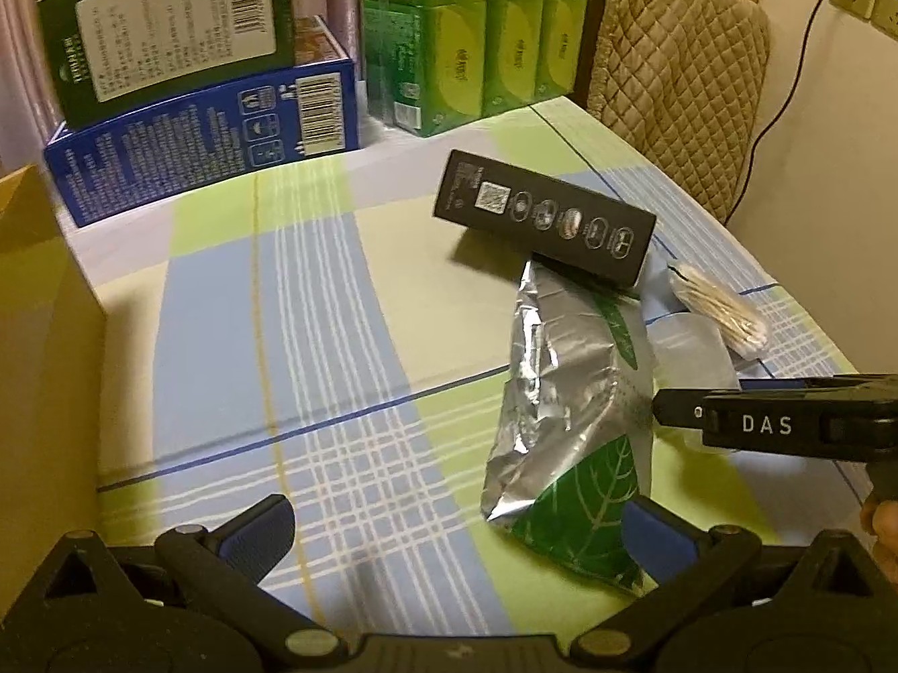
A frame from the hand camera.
- Determine the physical width of the foil pouch at column 571, row 454.
- Looks like 7.5 centimetres.
- the foil pouch at column 571, row 454 or the cardboard box at column 288, row 115 nearer to camera
- the foil pouch
- Which is more close to camera, the carton at column 511, row 19 or the black box at column 571, row 224?
- Pretty sure it's the black box.
